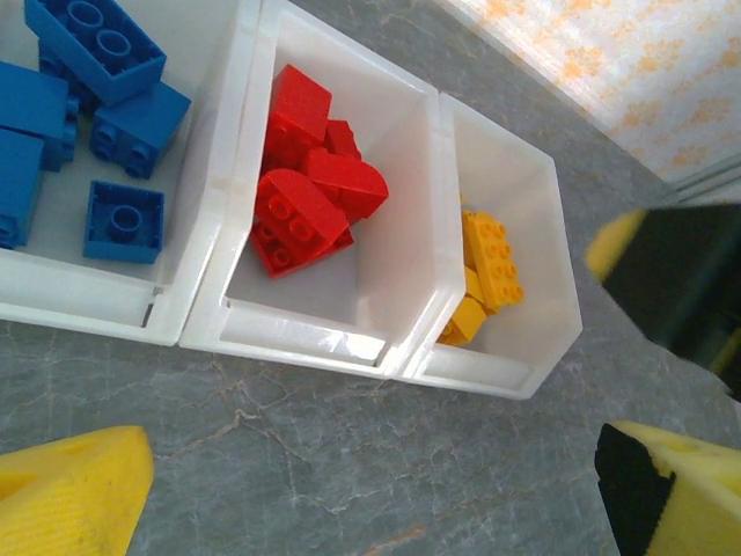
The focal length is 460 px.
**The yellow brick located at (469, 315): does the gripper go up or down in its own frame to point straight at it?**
down

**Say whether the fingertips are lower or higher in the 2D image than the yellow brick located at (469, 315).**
lower

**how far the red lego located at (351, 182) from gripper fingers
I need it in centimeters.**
18

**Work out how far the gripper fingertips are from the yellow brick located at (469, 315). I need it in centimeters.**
23

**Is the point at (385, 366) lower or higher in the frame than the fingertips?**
higher

